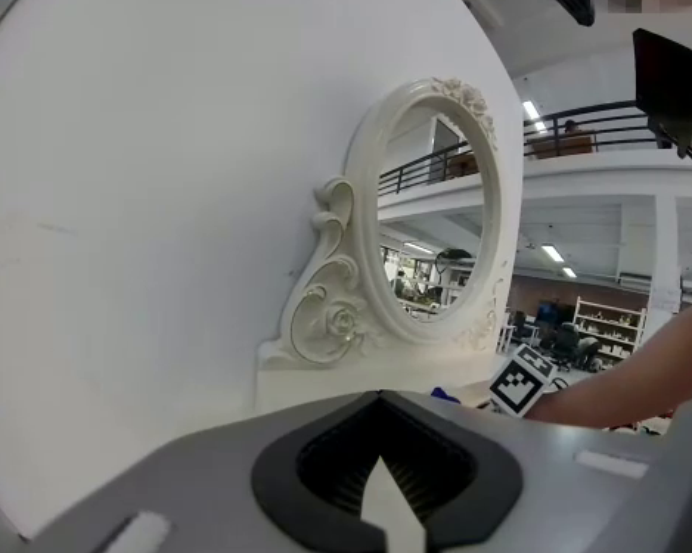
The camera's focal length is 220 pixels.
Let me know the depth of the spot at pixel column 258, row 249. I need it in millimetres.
349 millimetres.
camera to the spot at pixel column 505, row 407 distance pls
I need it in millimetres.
215 millimetres.
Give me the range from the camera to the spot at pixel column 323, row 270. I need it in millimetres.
358 millimetres.
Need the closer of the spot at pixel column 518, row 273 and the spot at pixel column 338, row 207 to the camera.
The spot at pixel column 338, row 207.
